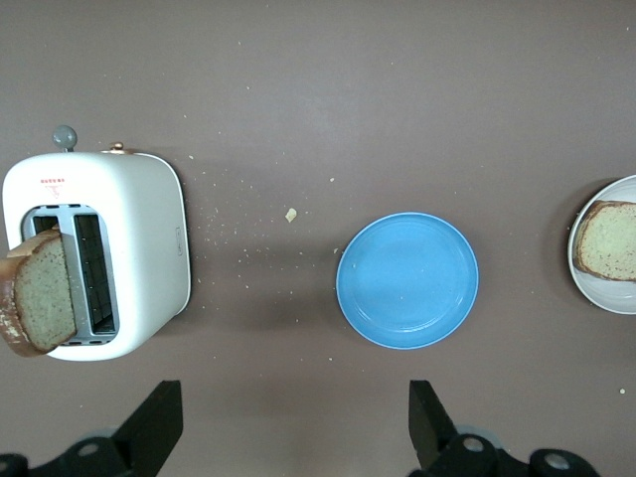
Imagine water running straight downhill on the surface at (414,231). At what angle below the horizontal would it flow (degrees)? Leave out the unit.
10
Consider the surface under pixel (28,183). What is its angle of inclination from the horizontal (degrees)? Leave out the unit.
3
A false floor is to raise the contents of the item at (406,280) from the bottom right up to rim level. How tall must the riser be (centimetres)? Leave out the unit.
1.6
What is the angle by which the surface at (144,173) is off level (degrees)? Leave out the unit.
89
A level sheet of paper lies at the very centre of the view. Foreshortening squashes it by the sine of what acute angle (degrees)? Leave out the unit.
80
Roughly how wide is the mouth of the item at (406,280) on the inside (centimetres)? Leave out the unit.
18.8
